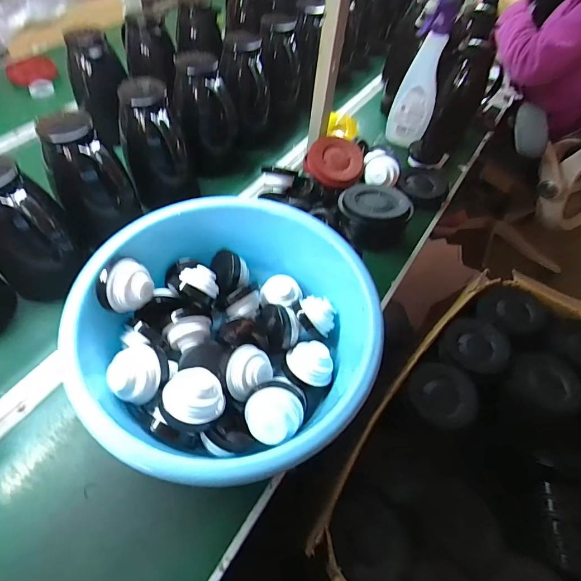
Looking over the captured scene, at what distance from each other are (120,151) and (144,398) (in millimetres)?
452

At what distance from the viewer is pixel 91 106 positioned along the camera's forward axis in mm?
744

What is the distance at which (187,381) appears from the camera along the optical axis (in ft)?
1.406

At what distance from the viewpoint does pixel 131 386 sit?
0.430 m

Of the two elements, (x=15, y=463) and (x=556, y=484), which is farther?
(x=556, y=484)

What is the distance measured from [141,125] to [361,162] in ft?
1.453

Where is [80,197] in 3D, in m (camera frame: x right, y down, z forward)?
(-0.356, -0.158, 0.604)

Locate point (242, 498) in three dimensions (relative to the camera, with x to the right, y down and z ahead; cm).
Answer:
(-6.1, 26.0, 46.0)

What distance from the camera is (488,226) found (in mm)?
1781

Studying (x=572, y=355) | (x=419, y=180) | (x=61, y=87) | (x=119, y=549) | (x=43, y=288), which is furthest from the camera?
(x=61, y=87)

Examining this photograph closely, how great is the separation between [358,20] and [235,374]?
1.111 metres

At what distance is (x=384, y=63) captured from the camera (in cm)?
108.0

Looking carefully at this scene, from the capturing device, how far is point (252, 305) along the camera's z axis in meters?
0.559

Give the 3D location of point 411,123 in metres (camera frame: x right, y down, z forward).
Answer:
(0.284, -0.395, 0.855)

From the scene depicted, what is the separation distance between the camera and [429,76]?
0.781 m

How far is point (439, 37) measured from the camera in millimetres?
708

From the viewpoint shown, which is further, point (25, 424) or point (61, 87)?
point (61, 87)

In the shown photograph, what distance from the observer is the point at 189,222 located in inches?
21.79

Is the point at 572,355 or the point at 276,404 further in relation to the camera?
the point at 572,355

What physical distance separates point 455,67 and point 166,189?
0.683m

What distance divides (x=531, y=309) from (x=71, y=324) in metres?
0.805

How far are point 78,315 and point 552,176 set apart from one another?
4.533 ft

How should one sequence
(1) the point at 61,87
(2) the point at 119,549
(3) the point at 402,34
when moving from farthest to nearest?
(3) the point at 402,34 → (1) the point at 61,87 → (2) the point at 119,549
